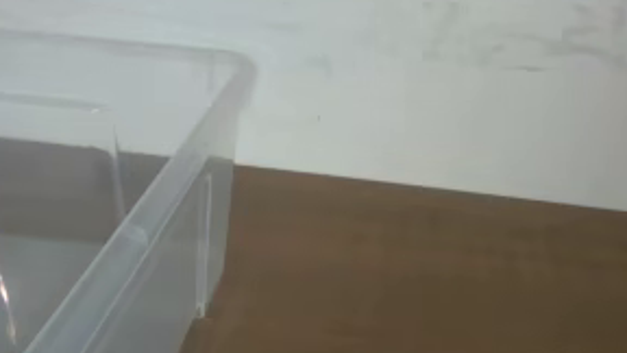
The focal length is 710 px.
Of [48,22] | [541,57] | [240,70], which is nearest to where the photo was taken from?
[240,70]

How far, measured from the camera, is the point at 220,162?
0.390 m

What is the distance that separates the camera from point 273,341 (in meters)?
0.406

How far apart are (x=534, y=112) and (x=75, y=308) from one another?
1.592ft

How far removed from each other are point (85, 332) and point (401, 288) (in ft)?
0.983

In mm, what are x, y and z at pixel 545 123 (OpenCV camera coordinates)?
(199, -45, 603)

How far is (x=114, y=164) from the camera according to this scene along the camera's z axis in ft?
1.560

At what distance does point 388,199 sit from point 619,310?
0.209 meters

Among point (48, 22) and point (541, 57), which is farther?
point (48, 22)

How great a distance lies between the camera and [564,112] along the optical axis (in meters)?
0.598

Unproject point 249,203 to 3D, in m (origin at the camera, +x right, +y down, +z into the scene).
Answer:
(-0.050, 0.023, 0.572)

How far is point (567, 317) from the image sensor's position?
447mm

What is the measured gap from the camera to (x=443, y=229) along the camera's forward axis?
1.802ft

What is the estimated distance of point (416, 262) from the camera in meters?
0.498

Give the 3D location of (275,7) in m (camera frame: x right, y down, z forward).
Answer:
(-0.030, -0.137, 0.603)

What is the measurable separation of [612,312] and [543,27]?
243mm

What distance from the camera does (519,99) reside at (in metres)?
0.600

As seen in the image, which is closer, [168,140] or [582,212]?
[168,140]

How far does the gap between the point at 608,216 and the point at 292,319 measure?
0.321m

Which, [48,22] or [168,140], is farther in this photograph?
[48,22]

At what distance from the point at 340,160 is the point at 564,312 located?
0.256 m

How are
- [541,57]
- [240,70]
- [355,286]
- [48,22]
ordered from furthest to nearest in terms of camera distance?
[48,22] > [541,57] > [355,286] > [240,70]

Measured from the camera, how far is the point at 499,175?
24.56 inches
